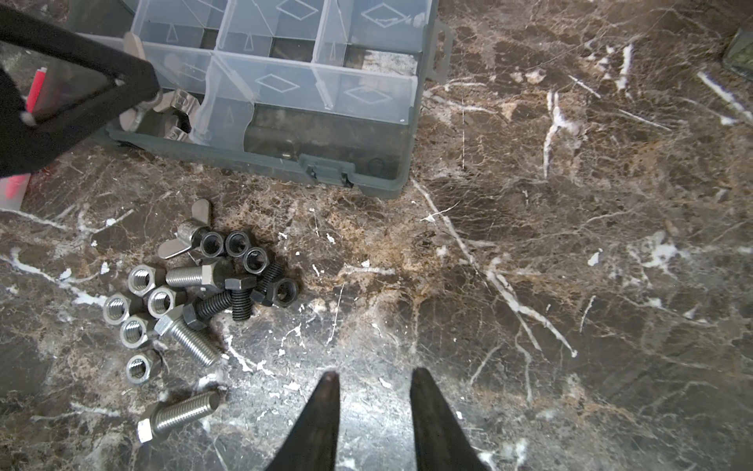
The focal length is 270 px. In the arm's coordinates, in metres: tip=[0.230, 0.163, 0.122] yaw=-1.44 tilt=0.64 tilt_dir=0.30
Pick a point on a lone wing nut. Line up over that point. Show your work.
Lone wing nut: at (185, 236)
Going straight down, the gripper lands at: (392, 328)
Gap right in the image: about -0.167 m
Gap up in the image: about 0.067 m
Image right, in the arm's axes = (cos(yaw), sin(yaw)) = (cos(-1.44), sin(-1.44)) = (0.130, -0.991)
Image up, in the arm's axes = (-sin(yaw), cos(yaw)) = (0.991, 0.130)
Move = gap right * image right + gap up * image up = -0.167 * (0.130, -0.991) + 0.067 * (0.991, 0.130) = (0.045, 0.174) m
Target = tip + move = (0.230, 0.163) + (0.045, 0.174) = (0.275, 0.337) m
Length of the move = sqrt(0.045^2 + 0.174^2) = 0.180 m
Lined up before the move (within 0.02 m)? 0.180 >= 0.02, so no
